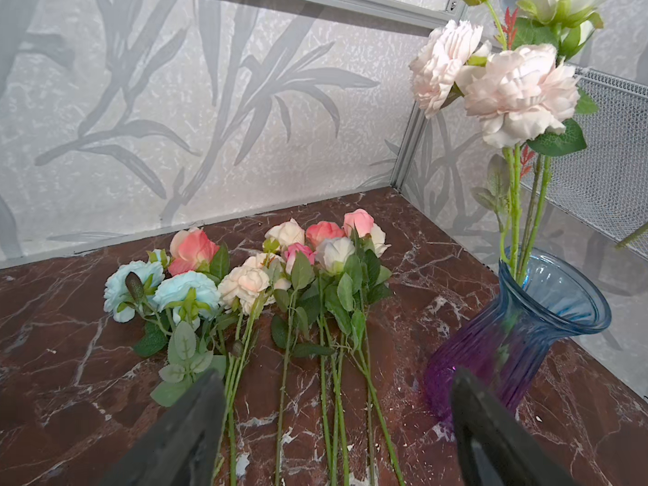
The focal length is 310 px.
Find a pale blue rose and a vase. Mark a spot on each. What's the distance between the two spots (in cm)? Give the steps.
Pale blue rose: pixel (175, 288), depth ≈ 39.8 cm
Vase: pixel (541, 311), depth ≈ 26.7 cm
Gap across the image ≈ 38.7 cm
Depth gap = 39.8 - 26.7 = 13.1 cm
Total distance = √(gap across the image² + depth gap²) = √(38.7² + 13.1²) = 40.9 cm
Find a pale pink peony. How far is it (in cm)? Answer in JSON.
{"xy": [452, 44], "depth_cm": 24.4}
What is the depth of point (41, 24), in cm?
36.1
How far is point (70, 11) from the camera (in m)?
0.369
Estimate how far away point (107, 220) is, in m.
0.518
